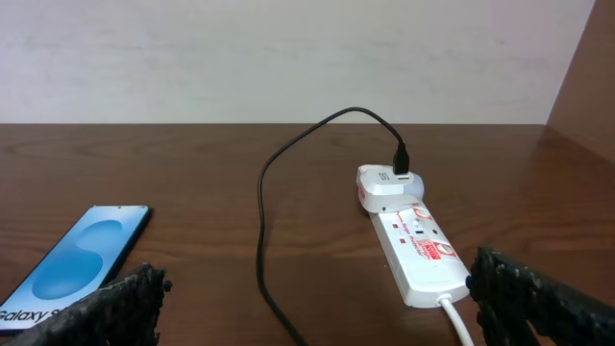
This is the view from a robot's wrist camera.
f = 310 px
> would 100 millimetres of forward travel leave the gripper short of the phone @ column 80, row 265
yes
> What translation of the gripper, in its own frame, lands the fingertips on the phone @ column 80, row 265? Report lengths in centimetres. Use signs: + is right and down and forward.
-21.2, 13.1, 15.5
